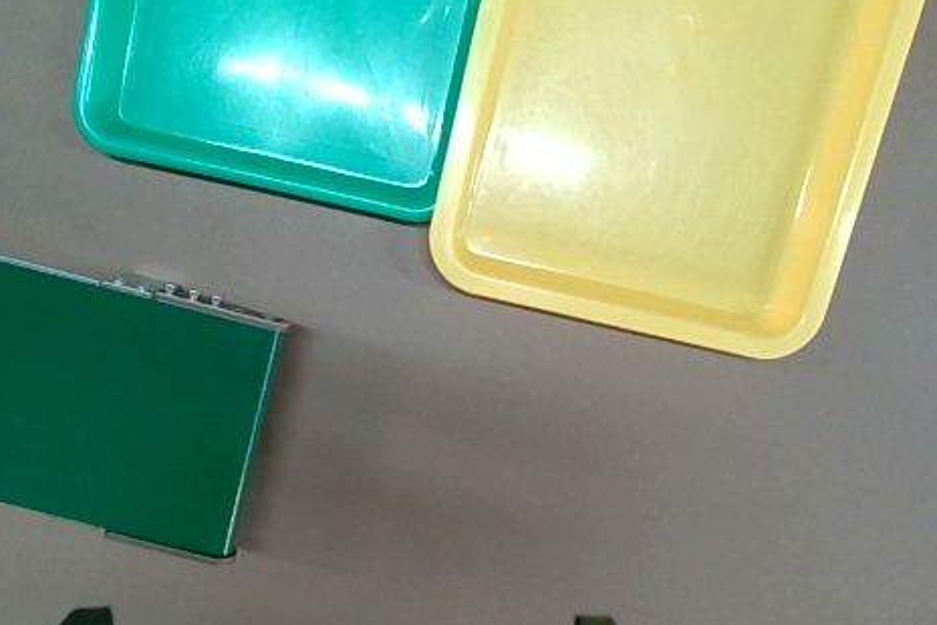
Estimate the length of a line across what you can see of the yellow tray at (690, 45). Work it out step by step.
True span ≈ 26.4 cm
Edges: (478, 24), (885, 117)
Span in the image = √((885 − 478)² + (117 − 24)²) = 417 px
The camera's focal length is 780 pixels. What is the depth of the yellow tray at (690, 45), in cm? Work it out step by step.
Distance = focal length × true span ÷ span in the image = 780 × 26.4 ÷ 417 = 49.4 cm
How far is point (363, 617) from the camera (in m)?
0.57
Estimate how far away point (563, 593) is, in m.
0.57
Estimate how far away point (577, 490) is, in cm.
55.6
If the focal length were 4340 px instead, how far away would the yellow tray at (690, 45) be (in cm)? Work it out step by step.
Distance = focal length × true span ÷ span in the image = 4340 × 26.4 ÷ 417 = 274.8 cm
